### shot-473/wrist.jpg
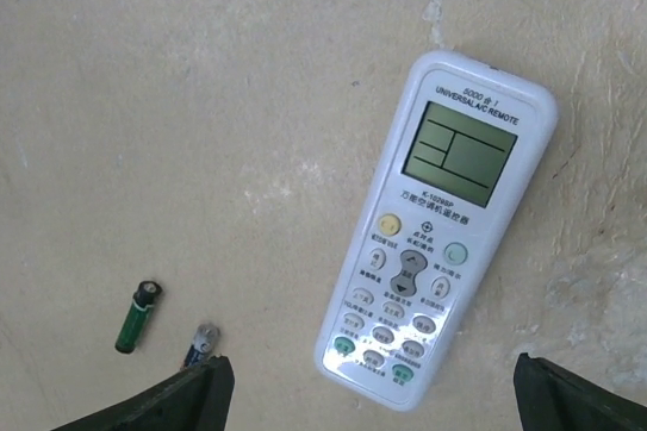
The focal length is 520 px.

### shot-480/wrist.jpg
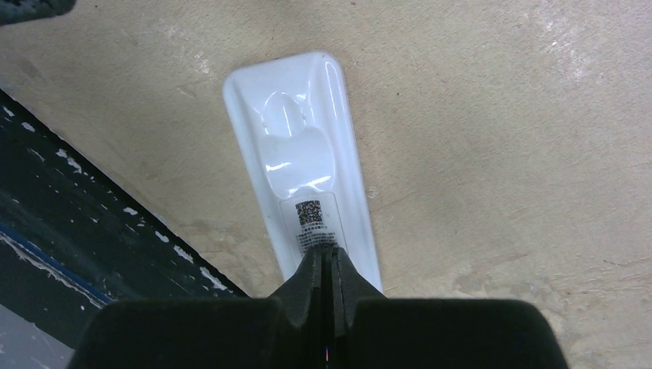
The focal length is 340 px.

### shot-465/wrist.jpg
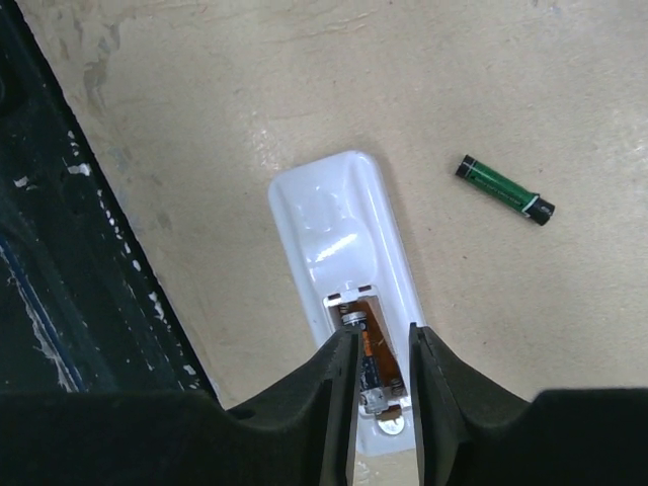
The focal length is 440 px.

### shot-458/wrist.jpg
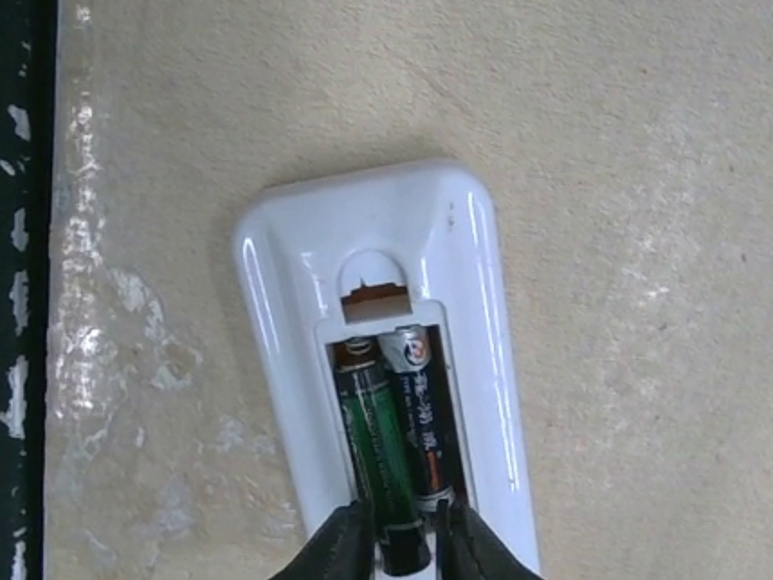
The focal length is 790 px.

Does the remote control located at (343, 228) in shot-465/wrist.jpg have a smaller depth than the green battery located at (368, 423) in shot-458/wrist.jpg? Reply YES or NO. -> NO.
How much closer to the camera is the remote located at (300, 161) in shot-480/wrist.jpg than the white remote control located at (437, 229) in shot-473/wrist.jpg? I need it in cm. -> 4.1
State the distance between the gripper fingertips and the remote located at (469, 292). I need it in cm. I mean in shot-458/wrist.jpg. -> 4.0
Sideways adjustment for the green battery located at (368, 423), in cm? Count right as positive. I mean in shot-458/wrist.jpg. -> -0.7
